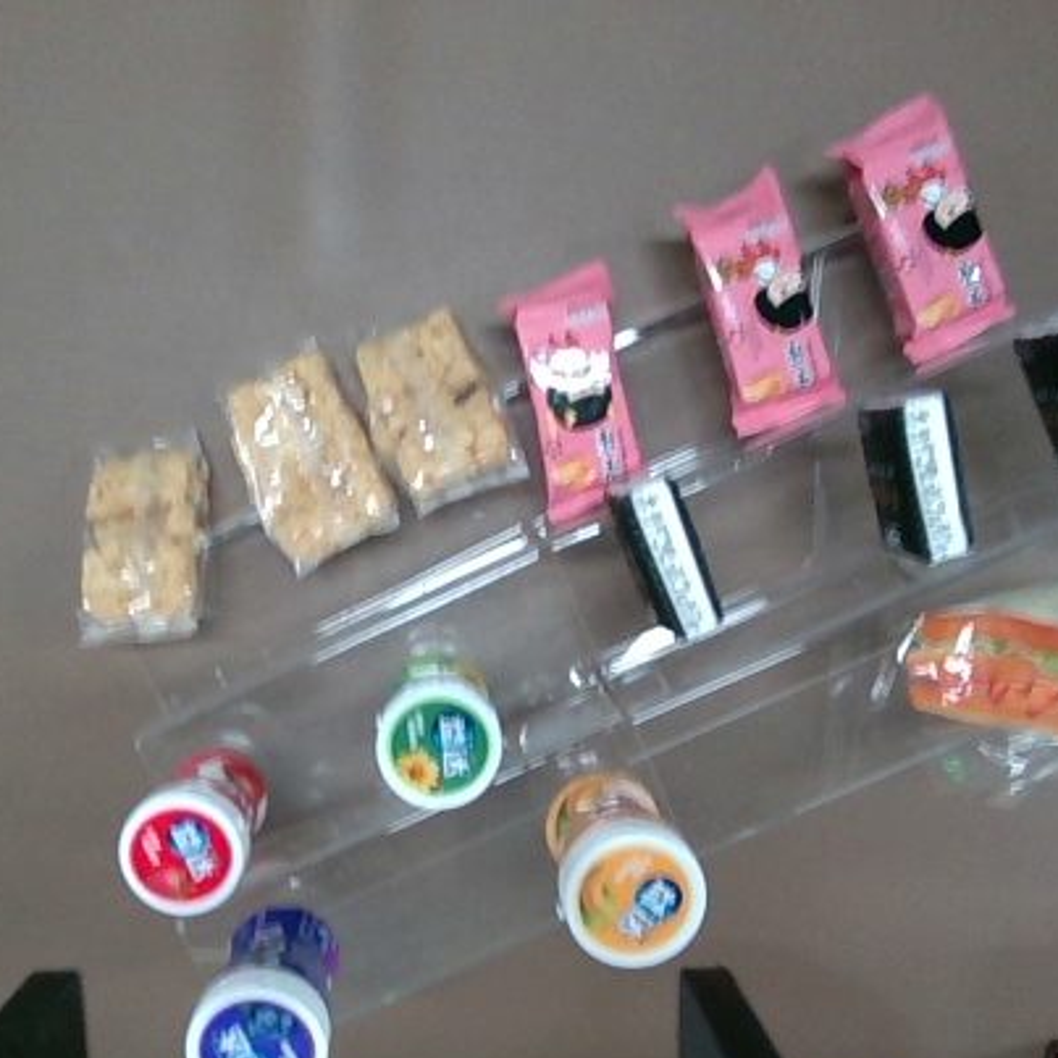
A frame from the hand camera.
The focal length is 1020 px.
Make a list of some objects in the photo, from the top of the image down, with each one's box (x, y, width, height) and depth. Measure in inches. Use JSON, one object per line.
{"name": "pink snack package", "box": [830, 95, 183, 270], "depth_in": 19.9}
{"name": "pink snack package", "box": [675, 165, 170, 271], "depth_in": 20.0}
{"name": "pink snack package", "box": [501, 260, 145, 268], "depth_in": 20.3}
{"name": "black and white package", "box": [858, 391, 116, 173], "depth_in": 17.7}
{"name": "black and white package", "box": [612, 478, 110, 160], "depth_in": 17.9}

